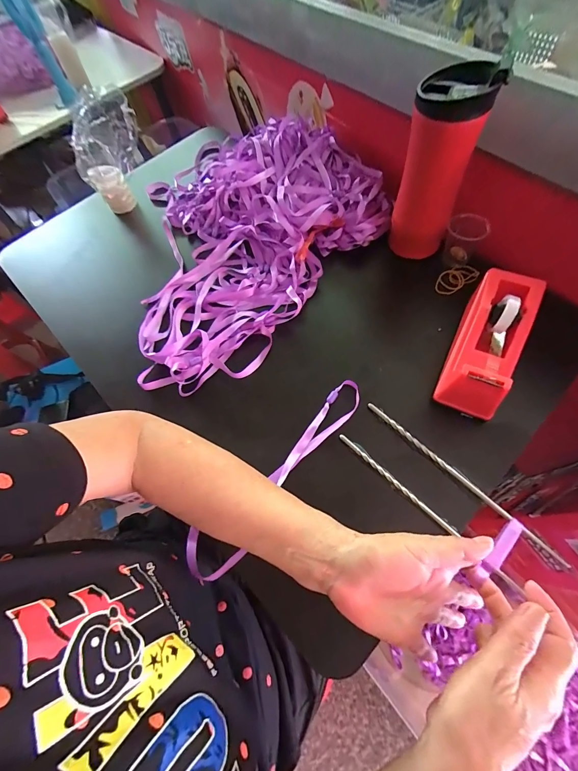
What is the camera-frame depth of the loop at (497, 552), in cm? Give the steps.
Edges: (515, 519), (497, 572)
Real size parallel to the image plane ≈ 5.1 cm
Apparent size = √((515 - 497)² + (572 - 519)²) = 56 px
Focal length ≈ 320 px
Depth = focal length · real size / apparent size = 320 · 5.1 / 56 = 29.1 cm
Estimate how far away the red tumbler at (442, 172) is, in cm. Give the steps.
Edges: (476, 60), (396, 255)
Real size parallel to the image plane ≈ 25.3 cm
Apparent size = √((476 - 396)² + (255 - 60)²) = 211 px
Depth = focal length · real size / apparent size = 320 · 25.3 / 211 = 38.4 cm
